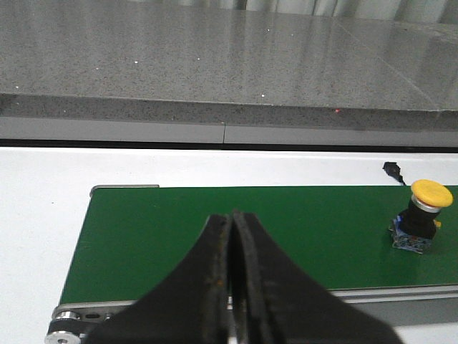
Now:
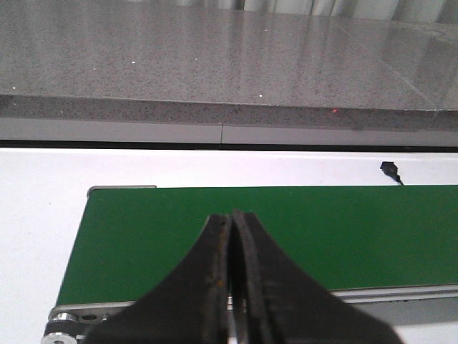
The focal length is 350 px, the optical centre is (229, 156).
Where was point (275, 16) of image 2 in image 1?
[277, 15]
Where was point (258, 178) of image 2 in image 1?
[260, 177]
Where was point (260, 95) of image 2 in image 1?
[263, 95]
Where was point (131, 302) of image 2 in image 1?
[133, 301]
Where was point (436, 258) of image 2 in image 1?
[439, 258]
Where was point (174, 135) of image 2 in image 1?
[176, 134]
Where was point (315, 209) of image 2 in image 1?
[317, 209]
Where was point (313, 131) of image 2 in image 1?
[315, 131]
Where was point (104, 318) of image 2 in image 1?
[108, 317]
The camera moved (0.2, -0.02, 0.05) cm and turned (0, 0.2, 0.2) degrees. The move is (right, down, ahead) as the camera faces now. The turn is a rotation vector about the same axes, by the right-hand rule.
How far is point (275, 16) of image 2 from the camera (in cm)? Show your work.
Same point in image 1: (277, 15)
Lens distortion: small
Without the rotation = (277, 15) rotated by (0, -0.2, -0.2) degrees = (275, 15)
Parallax in y = 15 − 16 = -1 px, too small to triangulate
Depth ≈ 107.7 cm
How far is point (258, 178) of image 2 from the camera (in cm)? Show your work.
Same point in image 1: (260, 177)
Lens distortion: small
Without the rotation = (260, 177) rotated by (0, -0.2, -0.2) degrees = (259, 177)
Parallax in x = 259 − 258 = 1 px, too small to triangulate
Depth ≈ 57.5 cm
